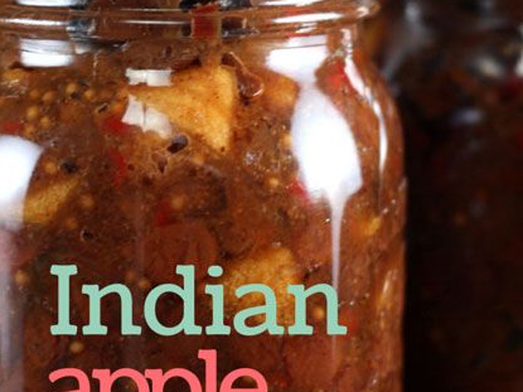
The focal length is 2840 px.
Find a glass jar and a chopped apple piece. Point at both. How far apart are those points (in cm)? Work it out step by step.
Glass jar: at (136, 199), depth ≈ 47.4 cm
Chopped apple piece: at (197, 102), depth ≈ 47.4 cm
Offset in the image plane ≈ 1.9 cm
Depth offset = 47.4 − 47.4 = 0.0 cm
Straight-line distance = √(offset in the image plane² + depth offset²) = √(1.9² + 0.0²) = 1.9 cm
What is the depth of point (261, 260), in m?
0.478
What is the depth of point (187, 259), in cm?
47.6
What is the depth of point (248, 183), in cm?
47.5
